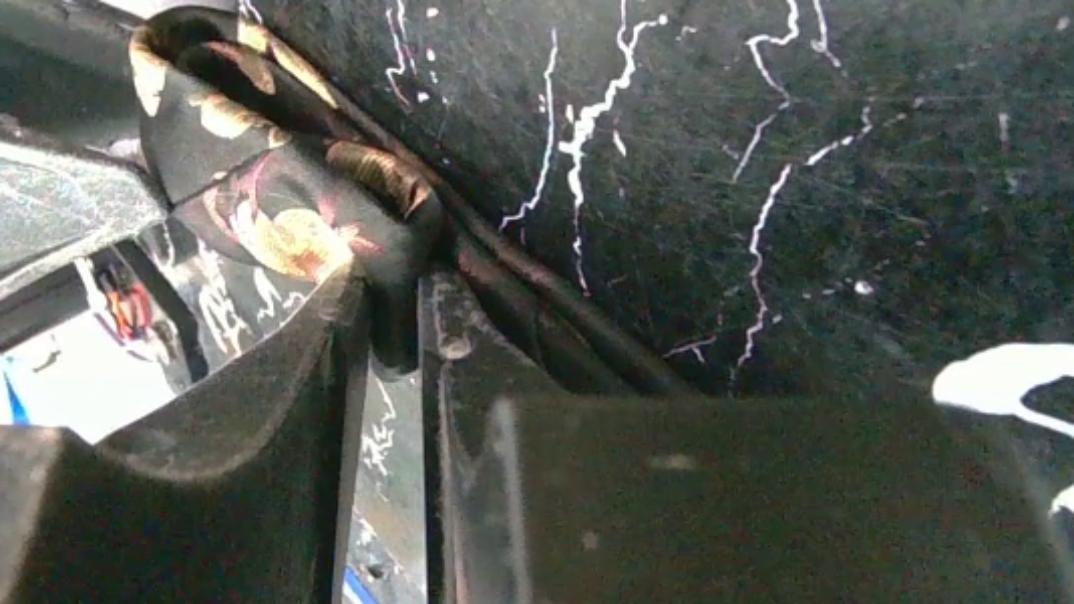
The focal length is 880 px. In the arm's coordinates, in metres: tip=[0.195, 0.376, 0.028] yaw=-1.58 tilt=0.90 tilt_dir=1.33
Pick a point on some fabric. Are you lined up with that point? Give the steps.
Fabric: pixel (298, 190)
Spot straight below the gripper: (450, 240)
Offset right in the image ≈ -0.014 m
Offset up in the image ≈ 0.014 m
Image right, in the arm's axes = (cos(yaw), sin(yaw)) = (cos(-1.58), sin(-1.58)) = (-0.009, -1.000)
Image up, in the arm's axes = (-sin(yaw), cos(yaw)) = (1.000, -0.009)
Move = offset right × image right + offset up × image up = -0.014 × (-0.009, -1.000) + 0.014 × (1.000, -0.009) = (0.014, 0.014) m
Target = tip + move = (0.195, 0.376) + (0.014, 0.014) = (0.209, 0.390) m
Distance to move = √(0.014² + 0.014²) = 0.01980 m
Lined up (within 0.02 m)? 0.01980 < 0.02, so yes
